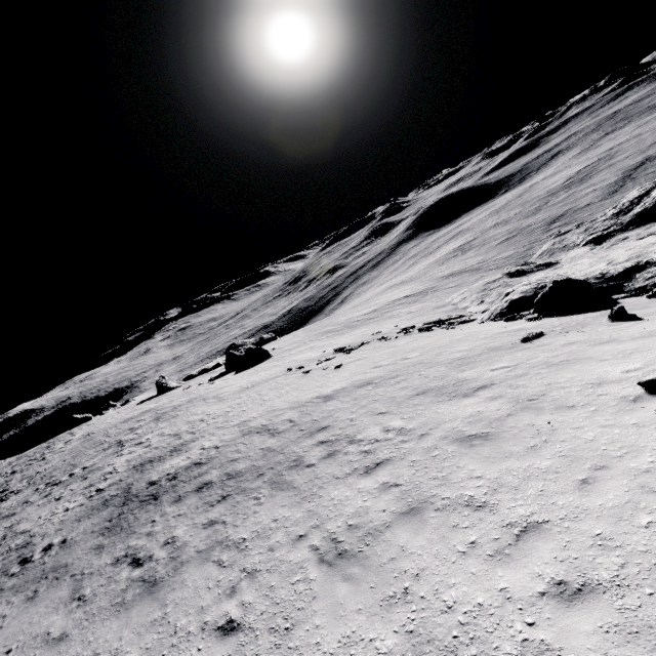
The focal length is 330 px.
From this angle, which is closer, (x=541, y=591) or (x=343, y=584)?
(x=541, y=591)

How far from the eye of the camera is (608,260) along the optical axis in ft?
77.1

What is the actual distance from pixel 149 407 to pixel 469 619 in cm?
3815

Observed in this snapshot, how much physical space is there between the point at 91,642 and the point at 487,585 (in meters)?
9.19

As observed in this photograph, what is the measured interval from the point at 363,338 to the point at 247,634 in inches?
1078

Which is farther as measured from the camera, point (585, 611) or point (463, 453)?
point (463, 453)

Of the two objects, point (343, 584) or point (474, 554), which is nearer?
point (474, 554)

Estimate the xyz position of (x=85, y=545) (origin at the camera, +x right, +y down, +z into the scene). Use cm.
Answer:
(-931, 836, 1259)

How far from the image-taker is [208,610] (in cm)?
690

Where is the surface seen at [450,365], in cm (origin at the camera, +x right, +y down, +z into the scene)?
(518, 158, 1386)

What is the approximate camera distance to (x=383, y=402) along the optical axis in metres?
12.7

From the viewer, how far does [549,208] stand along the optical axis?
62594mm

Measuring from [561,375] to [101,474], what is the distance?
24486 millimetres

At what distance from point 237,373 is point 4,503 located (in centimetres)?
2096

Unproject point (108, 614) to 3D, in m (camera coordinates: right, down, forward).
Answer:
(-5.59, 7.28, 8.34)

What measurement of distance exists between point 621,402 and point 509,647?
18.2ft

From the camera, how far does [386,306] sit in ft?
162

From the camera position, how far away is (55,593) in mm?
10445

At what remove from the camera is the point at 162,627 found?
7.09 metres

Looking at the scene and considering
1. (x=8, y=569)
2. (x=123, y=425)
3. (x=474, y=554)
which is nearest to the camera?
(x=474, y=554)

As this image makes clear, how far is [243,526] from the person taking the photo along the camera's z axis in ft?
29.7

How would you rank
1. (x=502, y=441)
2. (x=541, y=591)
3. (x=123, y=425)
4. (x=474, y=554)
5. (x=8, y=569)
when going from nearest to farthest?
(x=541, y=591)
(x=474, y=554)
(x=502, y=441)
(x=8, y=569)
(x=123, y=425)

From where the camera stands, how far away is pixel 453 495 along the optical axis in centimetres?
661
